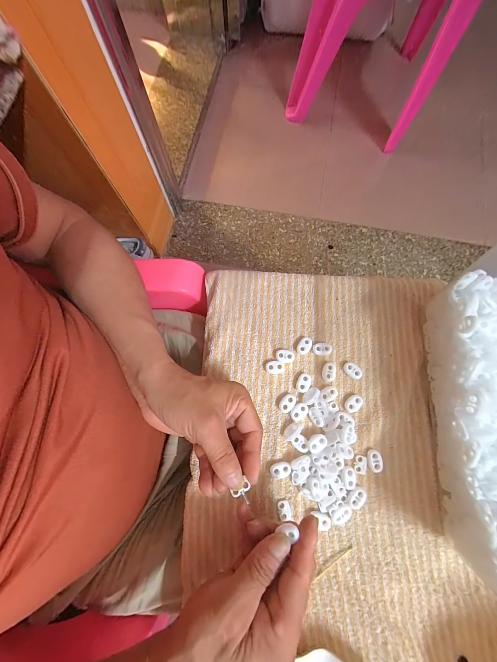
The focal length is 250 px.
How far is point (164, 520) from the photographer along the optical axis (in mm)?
311

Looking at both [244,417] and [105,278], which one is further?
[105,278]

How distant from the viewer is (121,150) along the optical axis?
0.55 metres

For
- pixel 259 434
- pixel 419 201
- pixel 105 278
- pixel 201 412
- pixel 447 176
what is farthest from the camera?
pixel 419 201

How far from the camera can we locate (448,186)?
1263 millimetres

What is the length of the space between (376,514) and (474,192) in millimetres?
1659

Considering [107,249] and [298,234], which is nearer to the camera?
[107,249]

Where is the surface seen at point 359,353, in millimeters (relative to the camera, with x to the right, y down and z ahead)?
(135, 27, 307)

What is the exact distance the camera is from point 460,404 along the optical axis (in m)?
0.24

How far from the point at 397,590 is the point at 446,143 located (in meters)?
1.55

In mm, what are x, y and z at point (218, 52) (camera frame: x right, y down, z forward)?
(-122, -1156, 1045)

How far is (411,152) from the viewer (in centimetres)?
116.0

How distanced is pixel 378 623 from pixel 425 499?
12.1cm

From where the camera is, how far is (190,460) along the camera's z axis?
282 millimetres

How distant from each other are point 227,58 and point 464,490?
5.155ft

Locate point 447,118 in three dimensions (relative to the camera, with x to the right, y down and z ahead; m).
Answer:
(0.805, -0.858, 1.018)

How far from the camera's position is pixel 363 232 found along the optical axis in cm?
92.9

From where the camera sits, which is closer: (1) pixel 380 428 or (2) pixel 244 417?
(2) pixel 244 417

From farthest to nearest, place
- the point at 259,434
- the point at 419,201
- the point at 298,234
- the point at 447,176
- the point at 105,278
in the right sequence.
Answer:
the point at 419,201, the point at 447,176, the point at 298,234, the point at 105,278, the point at 259,434

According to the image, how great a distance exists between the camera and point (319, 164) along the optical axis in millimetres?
1288

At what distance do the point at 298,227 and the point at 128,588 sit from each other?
99.1cm

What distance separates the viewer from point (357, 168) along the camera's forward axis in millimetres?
1303
